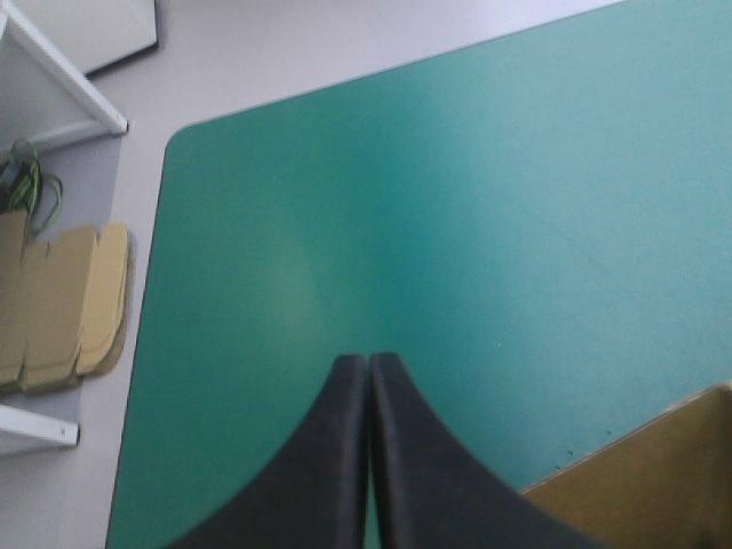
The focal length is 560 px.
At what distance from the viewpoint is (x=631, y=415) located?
386 millimetres

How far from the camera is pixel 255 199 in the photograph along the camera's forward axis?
588mm

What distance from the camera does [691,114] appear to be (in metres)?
0.473

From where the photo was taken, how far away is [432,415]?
0.090m

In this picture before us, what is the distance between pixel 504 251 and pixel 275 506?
426 mm

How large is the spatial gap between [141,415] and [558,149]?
0.440 m

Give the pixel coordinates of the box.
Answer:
(652,479)

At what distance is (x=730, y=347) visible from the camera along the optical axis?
38.5cm

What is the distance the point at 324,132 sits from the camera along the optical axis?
0.603 metres

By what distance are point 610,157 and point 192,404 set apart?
417 mm

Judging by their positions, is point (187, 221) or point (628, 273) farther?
point (187, 221)

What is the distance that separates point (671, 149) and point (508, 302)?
0.184 meters

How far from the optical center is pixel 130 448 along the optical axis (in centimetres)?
49.8

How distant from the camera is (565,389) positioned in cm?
40.7

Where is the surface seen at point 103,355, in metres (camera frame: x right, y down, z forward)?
(-0.304, 0.128, 0.672)

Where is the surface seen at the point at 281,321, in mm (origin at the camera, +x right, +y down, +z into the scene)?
(-71, 68, 508)
